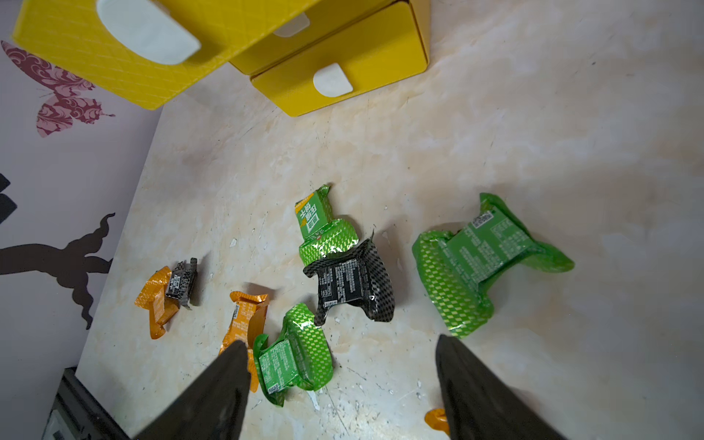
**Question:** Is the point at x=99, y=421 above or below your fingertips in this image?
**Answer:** In the image, the point at x=99, y=421 is below the fingertips.

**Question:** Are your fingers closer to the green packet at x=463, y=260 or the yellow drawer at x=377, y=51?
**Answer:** The green packet is closer.

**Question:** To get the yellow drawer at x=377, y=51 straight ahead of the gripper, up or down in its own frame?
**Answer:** Go up.

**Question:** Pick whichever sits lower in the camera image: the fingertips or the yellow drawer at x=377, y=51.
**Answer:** The fingertips are lower in the camera image.

